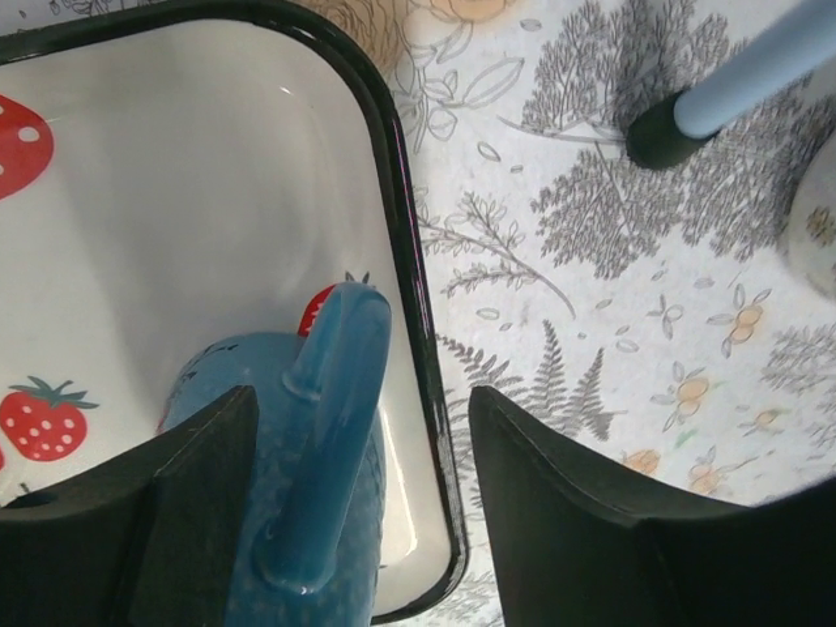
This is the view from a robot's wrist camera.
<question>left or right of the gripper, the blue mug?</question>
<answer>Left.</answer>
